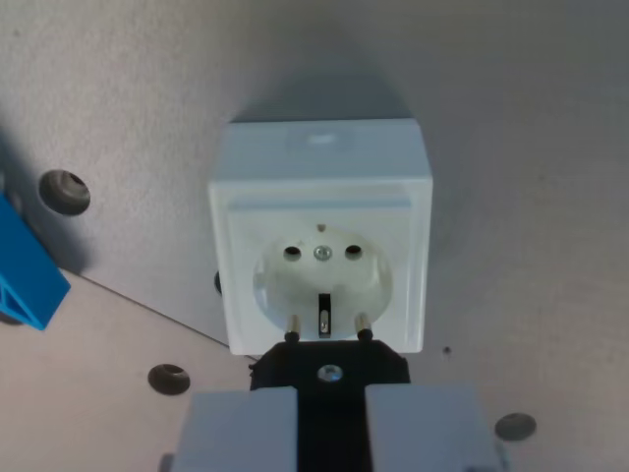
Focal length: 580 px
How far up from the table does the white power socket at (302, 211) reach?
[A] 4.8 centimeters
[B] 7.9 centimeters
A
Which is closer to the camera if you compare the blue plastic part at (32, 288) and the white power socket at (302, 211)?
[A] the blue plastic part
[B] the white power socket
B
